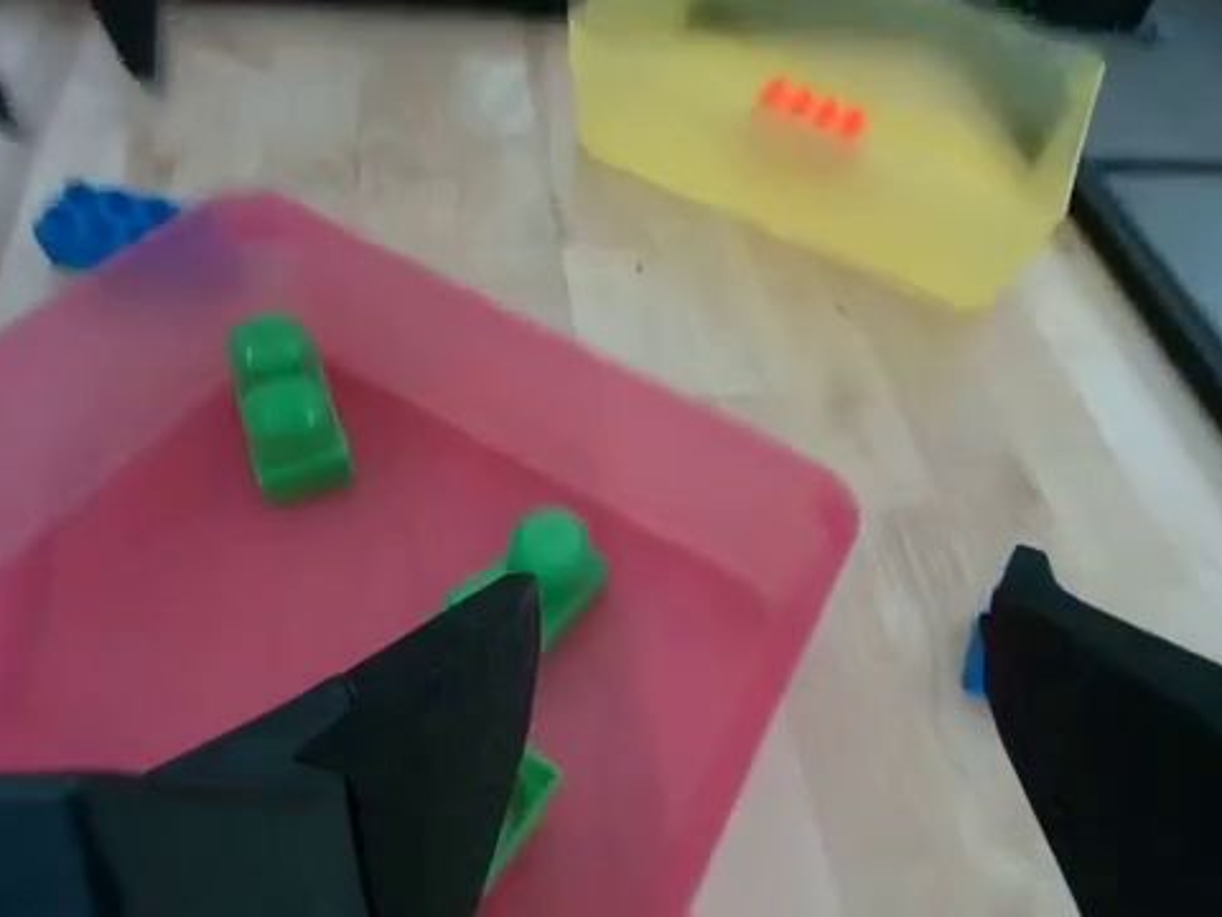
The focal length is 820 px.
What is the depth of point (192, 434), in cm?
30.7
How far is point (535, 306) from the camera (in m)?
0.374
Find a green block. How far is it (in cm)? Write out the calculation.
Pixel: (288, 408)
Opposite edges: (259, 317), (311, 493)
Size in the image = sqrt((311 - 259)**2 + (493 - 317)**2) = 184 px
Physical size ~ 6.6 cm
Distance from the camera = focal length * physical size / size in the image = 820 * 6.6 / 184 = 29.4 cm
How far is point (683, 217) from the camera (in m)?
0.426
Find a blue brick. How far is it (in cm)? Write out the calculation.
Pixel: (100, 217)
Opposite edges: (44, 248), (137, 191)
Size in the image = sqrt((137 - 44)**2 + (248 - 191)**2) = 109 px
Physical size ~ 4.3 cm
Distance from the camera = focal length * physical size / size in the image = 820 * 4.3 / 109 = 32.3 cm
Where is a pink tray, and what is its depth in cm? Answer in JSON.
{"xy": [105, 607], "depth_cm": 26.6}
